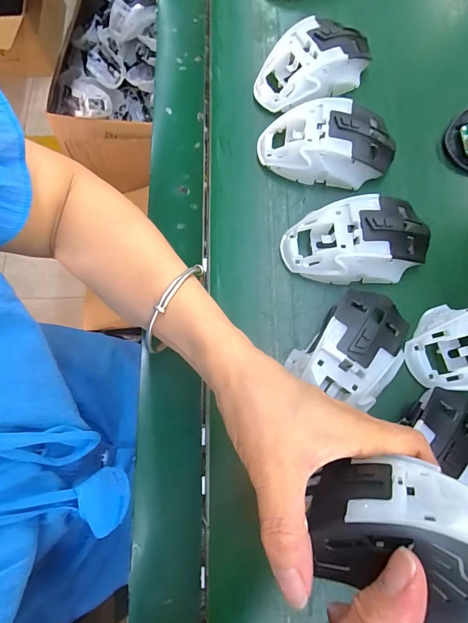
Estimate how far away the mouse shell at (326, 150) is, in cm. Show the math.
Endpoints: (260, 135), (395, 153)
Actual size ~ 12.0 cm
Size in pixels = sqrt((395 - 260)**2 + (153 - 135)**2) = 136 px
Focal length ~ 350 px
Depth = focal length * actual size / size in pixels = 350 * 12.0 / 136 = 30.9 cm
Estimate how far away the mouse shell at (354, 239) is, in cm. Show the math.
Endpoints: (279, 244), (430, 238)
Actual size ~ 12.1 cm
Size in pixels = sqrt((430 - 279)**2 + (244 - 238)**2) = 151 px
Depth = focal length * actual size / size in pixels = 350 * 12.1 / 151 = 28.0 cm
